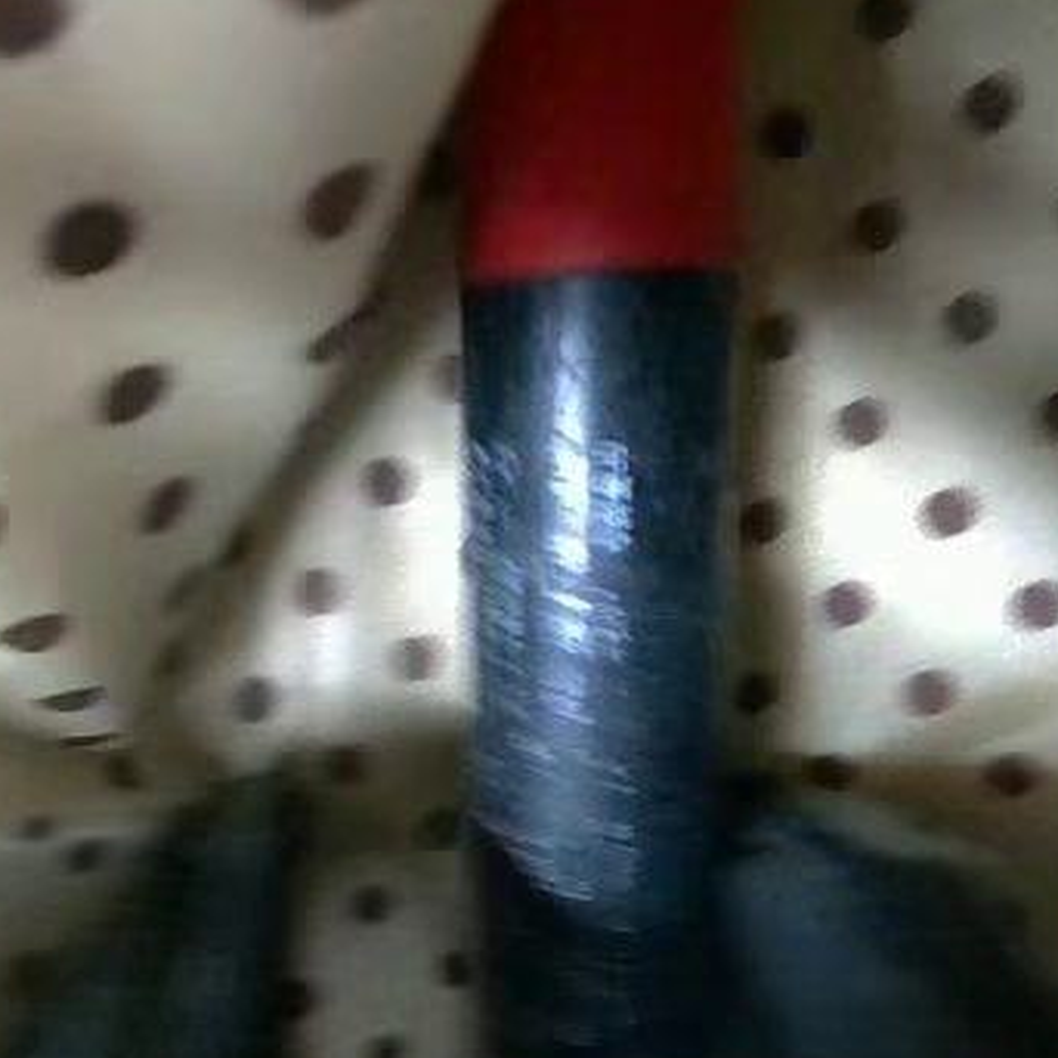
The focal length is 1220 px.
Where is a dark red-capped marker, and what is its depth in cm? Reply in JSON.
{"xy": [601, 112], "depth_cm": 7.0}
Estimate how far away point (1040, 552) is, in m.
0.097
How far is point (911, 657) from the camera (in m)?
0.100
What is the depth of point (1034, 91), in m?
0.084
